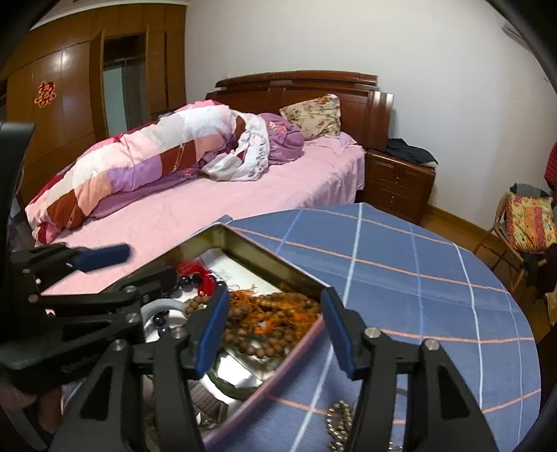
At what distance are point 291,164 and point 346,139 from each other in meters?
0.671

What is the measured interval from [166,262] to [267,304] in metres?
0.108

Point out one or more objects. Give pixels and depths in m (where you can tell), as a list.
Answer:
- open metal tin (265,257): 0.208 m
- silver chain (339,424)
- pink sheet (209,205): 0.672 m
- blue checked cloth (400,264): 0.239 m

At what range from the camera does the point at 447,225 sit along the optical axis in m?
1.404

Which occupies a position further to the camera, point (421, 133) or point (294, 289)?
point (421, 133)

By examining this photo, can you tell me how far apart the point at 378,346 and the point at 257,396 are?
0.079 metres

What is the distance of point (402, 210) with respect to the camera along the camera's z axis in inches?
52.85

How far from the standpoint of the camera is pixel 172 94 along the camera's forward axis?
7.460 ft

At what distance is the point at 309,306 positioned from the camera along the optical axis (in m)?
0.169

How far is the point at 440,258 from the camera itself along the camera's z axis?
240mm

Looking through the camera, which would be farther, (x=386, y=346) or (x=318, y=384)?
(x=318, y=384)

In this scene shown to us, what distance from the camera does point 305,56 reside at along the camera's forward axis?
1.429 meters

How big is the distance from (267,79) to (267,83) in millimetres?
46

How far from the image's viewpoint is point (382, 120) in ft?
4.058

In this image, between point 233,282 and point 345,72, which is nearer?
point 233,282

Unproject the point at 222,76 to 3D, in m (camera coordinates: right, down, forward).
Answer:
(-0.588, -1.962, 2.009)

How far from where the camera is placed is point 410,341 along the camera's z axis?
0.159 m

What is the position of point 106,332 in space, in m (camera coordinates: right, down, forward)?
(-0.071, 0.041, 0.065)
